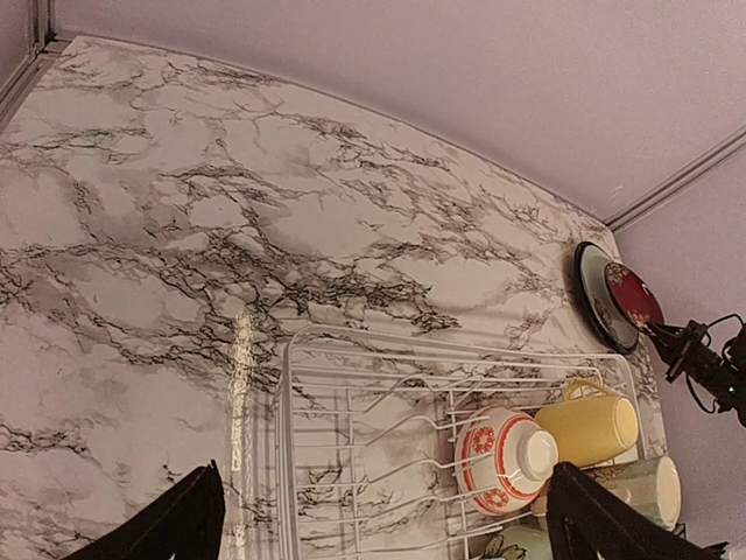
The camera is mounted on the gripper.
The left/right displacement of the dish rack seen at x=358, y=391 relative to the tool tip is 22 mm left.
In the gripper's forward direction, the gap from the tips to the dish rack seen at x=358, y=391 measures 217 mm.
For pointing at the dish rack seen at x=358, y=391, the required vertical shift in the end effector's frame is down.
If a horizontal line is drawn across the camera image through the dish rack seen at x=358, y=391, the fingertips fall below it.
